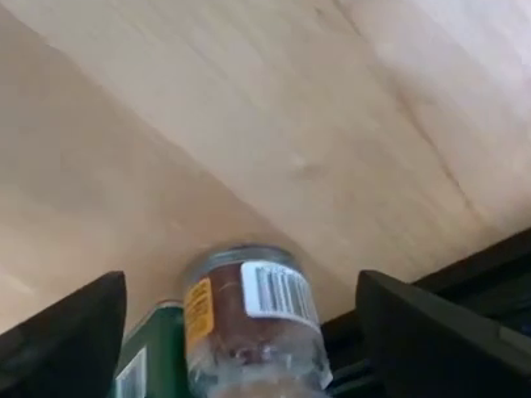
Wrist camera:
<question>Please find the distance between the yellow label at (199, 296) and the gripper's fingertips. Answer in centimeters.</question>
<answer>2.3 centimeters</answer>
